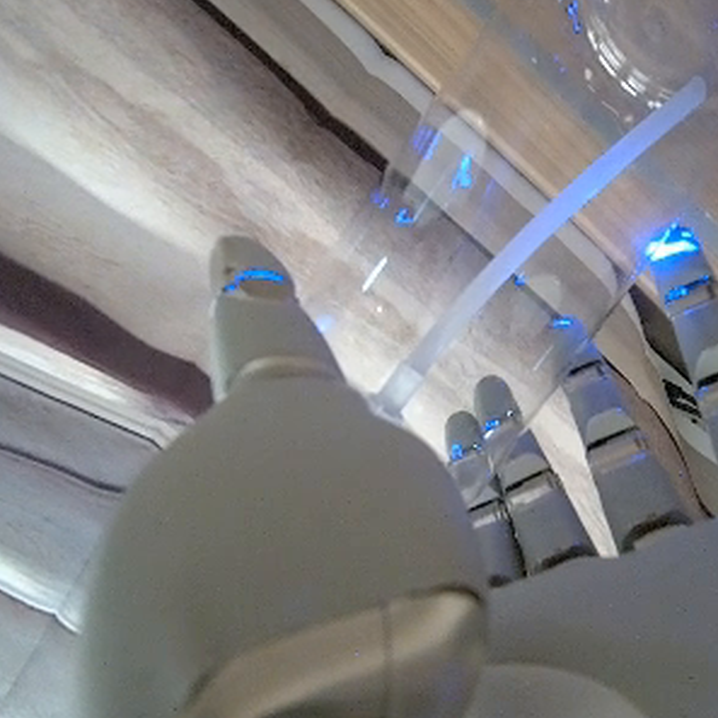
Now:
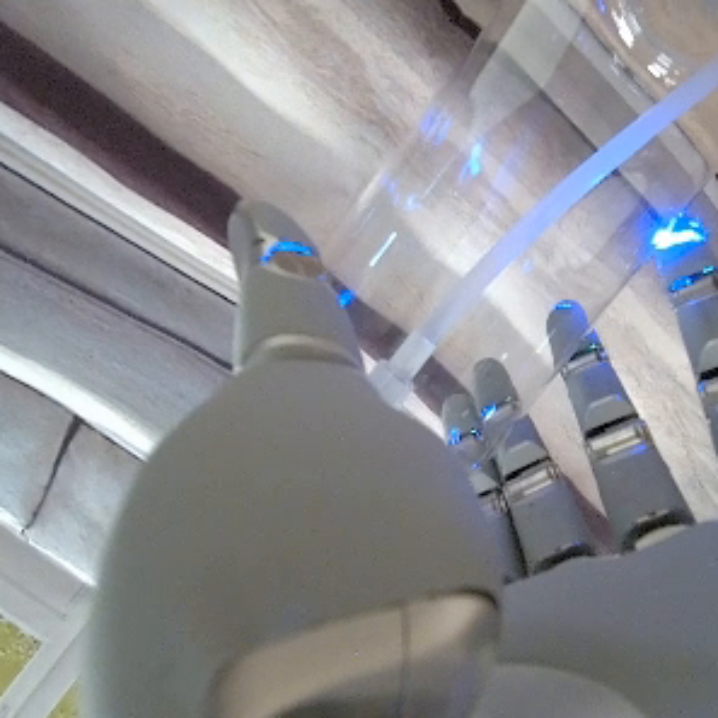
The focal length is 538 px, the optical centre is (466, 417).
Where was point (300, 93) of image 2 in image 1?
[155, 198]
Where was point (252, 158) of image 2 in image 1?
[107, 266]
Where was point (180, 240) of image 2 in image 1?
[28, 357]
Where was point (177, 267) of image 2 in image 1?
[28, 384]
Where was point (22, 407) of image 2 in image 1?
out of view
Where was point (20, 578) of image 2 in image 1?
out of view
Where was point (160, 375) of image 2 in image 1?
[20, 500]
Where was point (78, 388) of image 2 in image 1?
out of view
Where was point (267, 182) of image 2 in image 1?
[126, 291]
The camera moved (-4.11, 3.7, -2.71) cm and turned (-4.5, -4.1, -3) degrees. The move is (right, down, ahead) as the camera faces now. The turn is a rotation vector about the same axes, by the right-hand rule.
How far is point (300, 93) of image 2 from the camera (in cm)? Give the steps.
Match in image 1: (155, 198)
Lens distortion: small, but non-square pixels can throw off triangulation
Depth ≈ 31.2 cm
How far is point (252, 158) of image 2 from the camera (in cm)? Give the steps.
Match in image 1: (107, 266)
Lens distortion: small, but non-square pixels can throw off triangulation
Depth ≈ 33.4 cm
